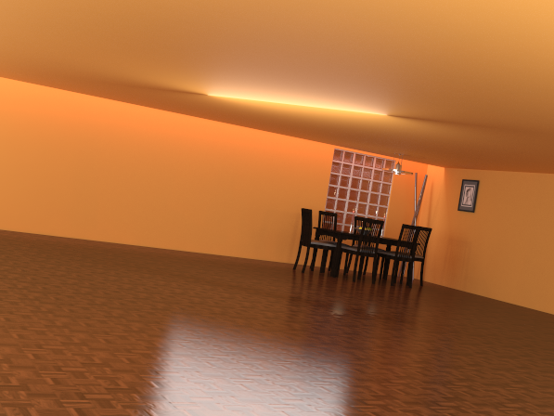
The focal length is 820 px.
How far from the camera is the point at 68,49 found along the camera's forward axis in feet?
20.7

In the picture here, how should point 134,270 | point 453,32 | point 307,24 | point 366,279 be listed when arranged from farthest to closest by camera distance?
point 366,279
point 134,270
point 307,24
point 453,32

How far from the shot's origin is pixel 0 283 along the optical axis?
566cm

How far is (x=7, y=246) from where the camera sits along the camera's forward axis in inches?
320

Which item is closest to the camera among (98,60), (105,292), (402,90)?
(402,90)

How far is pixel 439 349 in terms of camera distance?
221 inches

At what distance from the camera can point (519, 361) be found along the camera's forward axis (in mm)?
5592

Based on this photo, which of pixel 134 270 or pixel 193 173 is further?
pixel 193 173

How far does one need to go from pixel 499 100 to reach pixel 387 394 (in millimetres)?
2305

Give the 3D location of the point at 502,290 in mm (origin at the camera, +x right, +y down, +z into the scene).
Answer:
(2964, 1081, 10644)

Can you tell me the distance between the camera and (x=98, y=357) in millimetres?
3830

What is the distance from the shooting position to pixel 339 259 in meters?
10.5

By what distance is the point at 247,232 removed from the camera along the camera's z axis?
1126cm

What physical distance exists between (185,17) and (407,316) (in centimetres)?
391

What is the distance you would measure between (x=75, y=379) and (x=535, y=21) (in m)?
2.35

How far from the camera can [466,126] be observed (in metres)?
6.93

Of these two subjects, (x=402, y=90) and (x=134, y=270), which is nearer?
(x=402, y=90)

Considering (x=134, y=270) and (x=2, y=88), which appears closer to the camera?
(x=134, y=270)

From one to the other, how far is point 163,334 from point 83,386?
54.2 inches

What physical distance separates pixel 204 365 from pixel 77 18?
225cm

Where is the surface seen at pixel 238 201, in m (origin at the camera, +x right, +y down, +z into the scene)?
(-0.52, -0.08, 11.17)

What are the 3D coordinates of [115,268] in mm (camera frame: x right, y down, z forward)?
(-1460, 552, 7591)

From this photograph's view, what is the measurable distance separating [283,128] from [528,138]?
3632 millimetres
